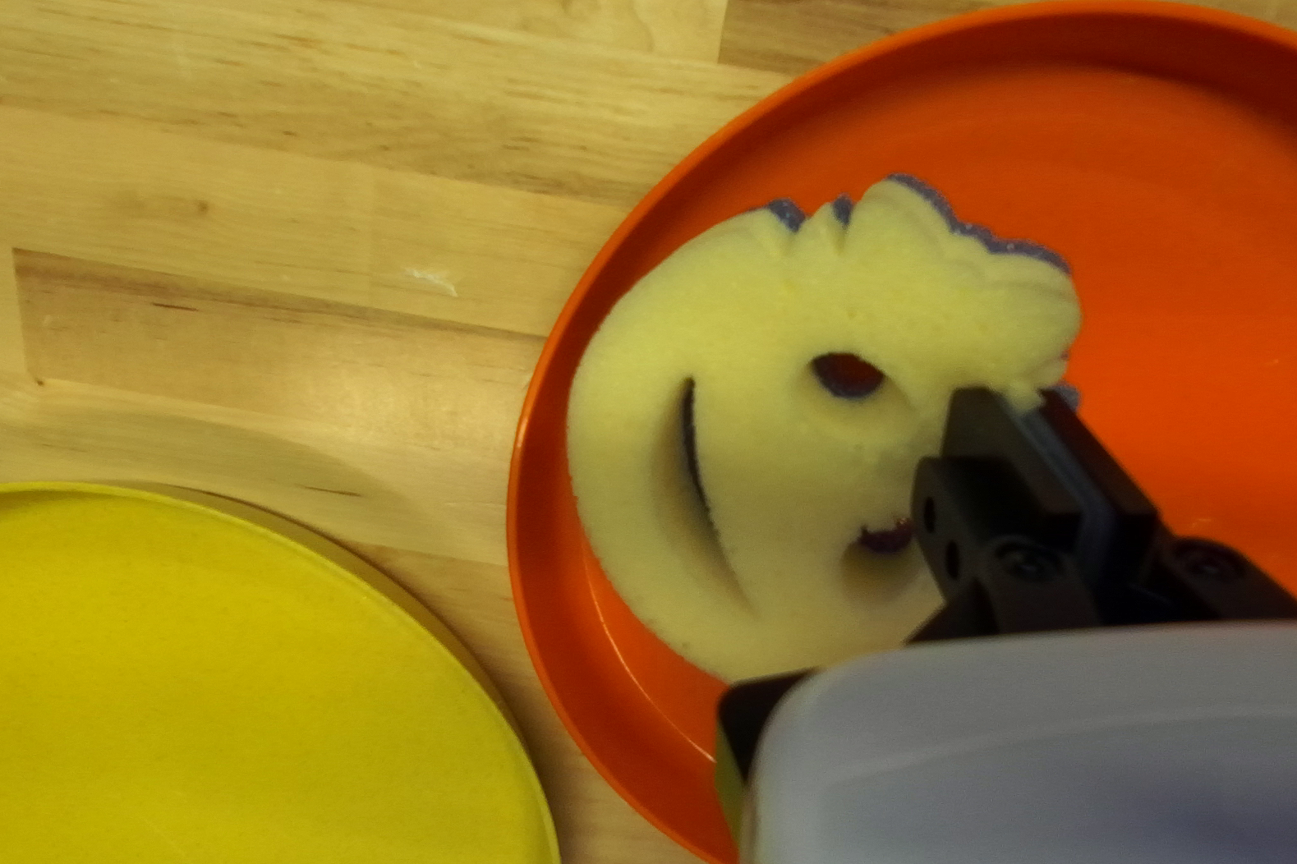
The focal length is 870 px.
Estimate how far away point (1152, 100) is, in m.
0.196
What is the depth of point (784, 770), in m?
0.072
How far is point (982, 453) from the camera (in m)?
0.137
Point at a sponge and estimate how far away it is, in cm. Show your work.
Position in the image: (752, 428)
Endpoints: (671, 648), (917, 185)
Size in the image = sqrt((917 - 671)^2 + (648 - 185)^2) = 524 px
Real size ≈ 10.2 cm
Distance from the camera = focal length * real size / size in the image = 870 * 10.2 / 524 = 16.9 cm
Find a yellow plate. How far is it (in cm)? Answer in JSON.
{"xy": [159, 691], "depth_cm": 27.4}
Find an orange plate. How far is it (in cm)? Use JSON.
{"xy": [1261, 295], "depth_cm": 21.1}
